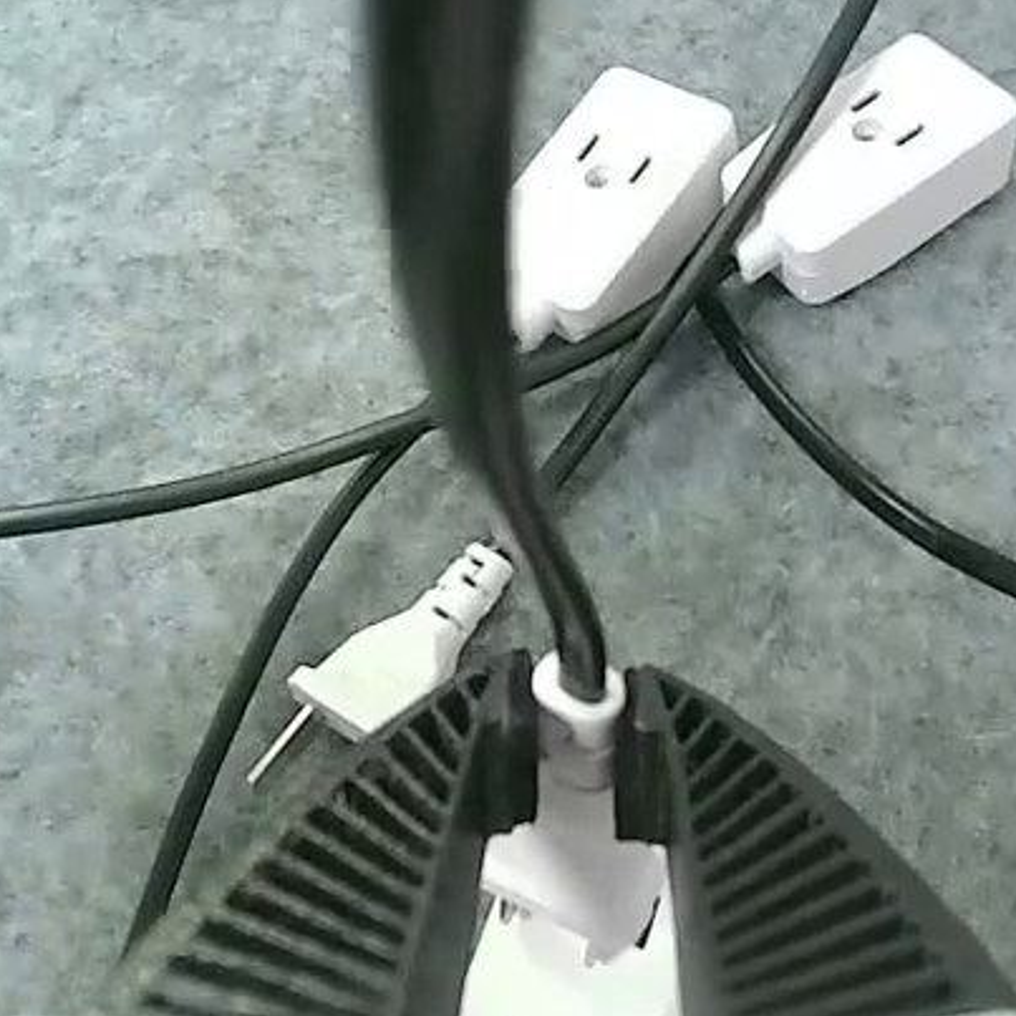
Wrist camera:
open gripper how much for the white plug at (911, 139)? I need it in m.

0.035 metres

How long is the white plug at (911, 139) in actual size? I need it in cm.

6.2 centimetres

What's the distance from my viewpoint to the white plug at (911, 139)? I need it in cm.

23.3 centimetres

